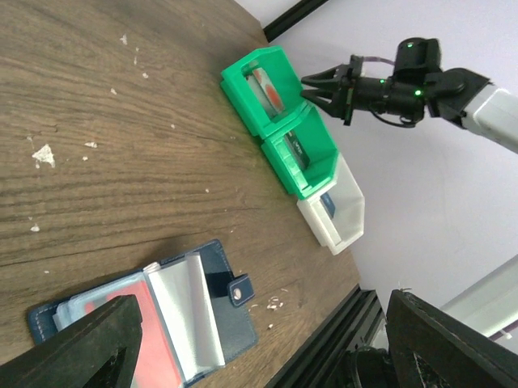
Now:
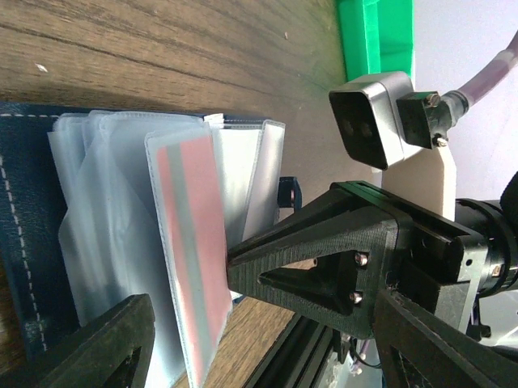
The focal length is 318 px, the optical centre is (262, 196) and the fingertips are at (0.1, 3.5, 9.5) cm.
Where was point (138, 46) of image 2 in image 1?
[95, 243]
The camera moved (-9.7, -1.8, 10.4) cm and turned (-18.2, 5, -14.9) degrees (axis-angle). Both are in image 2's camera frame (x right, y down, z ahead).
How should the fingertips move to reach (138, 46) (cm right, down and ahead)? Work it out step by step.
Same point in image 1: (95, 243)
Lens distortion: small
With the camera's turn undone = (95, 243) rotated by (18.2, -5, 14.9) degrees = (59, 90)
Parallax in x = 59 - 138 = -79 px
Pixels from centre = 59 - 262 = -203 px
Depth = (focal length · move right - pixels from centre · move ahead) / parallax = (318 · (-9.7) - (-203) · 10.4) / (-79) = (-3084.6 - (-2111.2)) / (-79) = -973.4 / (-79) = 12.3 cm
Right of the camera = (x - centre x) · depth / focal length = (138 - 262) · 12.3 / 318 = -4.8 cm
Down from the camera = (y - centre y) · depth / focal length = (46 - 196) · 12.3 / 318 = -5.8 cm
From the fingertips = (right, down, depth) - fingertips = (-4.8, -5.8, 12.3) - (0.1, 3.5, 9.5) = (-4.9, -9.3, 2.8) cm
Between the fingers? no
